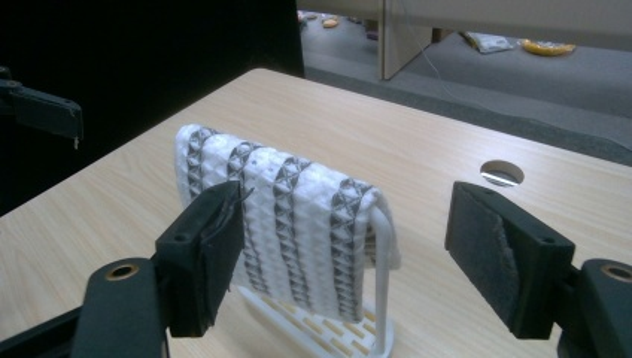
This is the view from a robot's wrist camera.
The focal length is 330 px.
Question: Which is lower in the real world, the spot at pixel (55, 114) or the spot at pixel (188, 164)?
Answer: The spot at pixel (188, 164).

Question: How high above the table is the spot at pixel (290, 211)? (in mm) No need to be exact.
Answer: 177 millimetres.

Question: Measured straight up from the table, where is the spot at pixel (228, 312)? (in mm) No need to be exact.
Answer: 0 millimetres.

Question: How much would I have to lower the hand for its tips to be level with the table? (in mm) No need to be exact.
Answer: 222 millimetres.

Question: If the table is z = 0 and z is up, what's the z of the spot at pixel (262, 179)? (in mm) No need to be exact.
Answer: 189 millimetres.

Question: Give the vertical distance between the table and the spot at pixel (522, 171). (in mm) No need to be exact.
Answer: 0 millimetres.

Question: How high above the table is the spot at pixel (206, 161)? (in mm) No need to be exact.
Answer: 186 millimetres.

